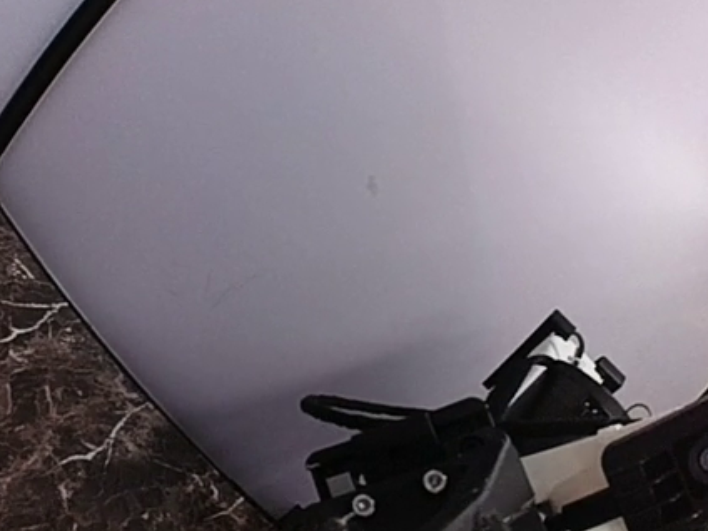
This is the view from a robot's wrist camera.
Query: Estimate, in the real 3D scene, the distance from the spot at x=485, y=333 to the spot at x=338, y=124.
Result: around 12.5 inches
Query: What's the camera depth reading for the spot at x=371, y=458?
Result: around 7.2 inches
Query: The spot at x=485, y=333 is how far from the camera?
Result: around 27.1 inches
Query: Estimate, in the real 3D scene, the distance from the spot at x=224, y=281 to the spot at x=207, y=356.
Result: around 4.2 inches
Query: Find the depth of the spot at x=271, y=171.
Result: around 28.7 inches
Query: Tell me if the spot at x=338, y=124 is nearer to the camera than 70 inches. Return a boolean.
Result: true
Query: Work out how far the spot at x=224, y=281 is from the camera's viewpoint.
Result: around 29.6 inches
